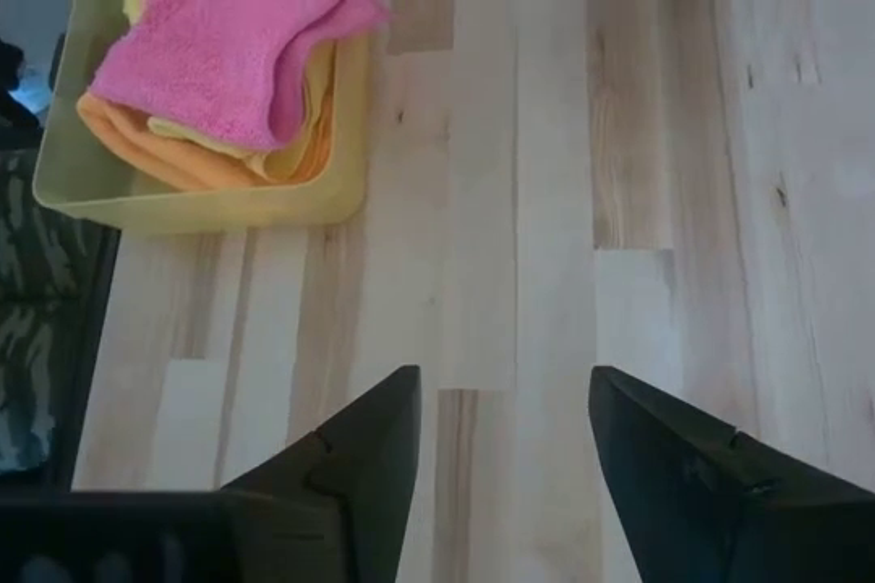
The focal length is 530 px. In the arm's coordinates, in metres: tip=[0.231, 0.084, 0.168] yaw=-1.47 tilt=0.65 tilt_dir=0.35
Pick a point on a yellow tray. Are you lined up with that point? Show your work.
Yellow tray: pixel (88, 185)
Spot straight below the gripper: (539, 417)
Gap right in the image ≈ -0.273 m
Gap up in the image ≈ 0.141 m
Image right, in the arm's axes = (cos(yaw), sin(yaw)) = (cos(-1.47), sin(-1.47)) = (0.101, -0.995)
Image up, in the arm's axes = (-sin(yaw), cos(yaw)) = (0.995, 0.101)
Move = gap right × image right + gap up × image up = -0.273 × (0.101, -0.995) + 0.141 × (0.995, 0.101) = (0.113, 0.286) m
Goal = tip + move = (0.231, 0.084) + (0.113, 0.286) = (0.344, 0.370) m
Length of the move = √(0.113² + 0.286²) = 0.308 m
Lined up (within 0.02 m)? 0.308 ≥ 0.02, so no
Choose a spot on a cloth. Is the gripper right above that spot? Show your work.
Cloth: pixel (203, 67)
Spot straight below the gripper: (539, 417)
Gap right in the image ≈ -0.167 m
Gap up in the image ≈ 0.180 m
Image right, in the arm's axes = (cos(yaw), sin(yaw)) = (cos(-1.47), sin(-1.47)) = (0.101, -0.995)
Image up, in the arm's axes = (-sin(yaw), cos(yaw)) = (0.995, 0.101)
Move = gap right × image right + gap up × image up = -0.167 × (0.101, -0.995) + 0.180 × (0.995, 0.101) = (0.162, 0.184) m
Goal = tip + move = (0.231, 0.084) + (0.162, 0.184) = (0.393, 0.268) m
Length of the move = √(0.162² + 0.184²) = 0.245 m
Lined up (within 0.02 m)? 0.245 ≥ 0.02, so no
